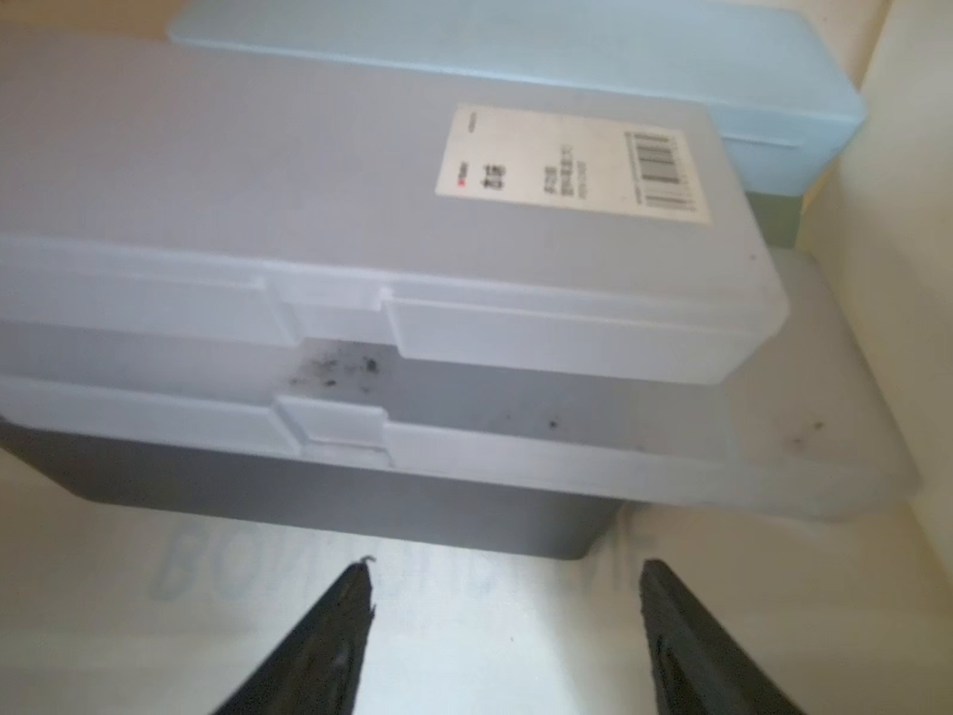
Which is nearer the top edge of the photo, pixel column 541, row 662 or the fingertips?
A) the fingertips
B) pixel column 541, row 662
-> A)
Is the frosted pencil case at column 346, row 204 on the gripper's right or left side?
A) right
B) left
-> B)
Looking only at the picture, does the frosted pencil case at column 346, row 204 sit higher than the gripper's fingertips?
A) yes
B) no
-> A)
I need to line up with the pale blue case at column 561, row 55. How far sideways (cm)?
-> 1.5 centimeters to the right.
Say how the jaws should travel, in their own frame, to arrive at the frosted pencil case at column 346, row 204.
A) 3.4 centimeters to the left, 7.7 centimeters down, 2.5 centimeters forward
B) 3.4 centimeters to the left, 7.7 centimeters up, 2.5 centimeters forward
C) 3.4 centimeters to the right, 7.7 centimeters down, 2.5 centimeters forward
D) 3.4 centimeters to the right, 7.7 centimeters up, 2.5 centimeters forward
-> B)
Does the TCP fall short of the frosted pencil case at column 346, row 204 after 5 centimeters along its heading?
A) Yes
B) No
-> B)
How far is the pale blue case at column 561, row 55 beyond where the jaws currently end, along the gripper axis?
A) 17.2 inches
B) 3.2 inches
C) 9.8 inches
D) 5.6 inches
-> B)
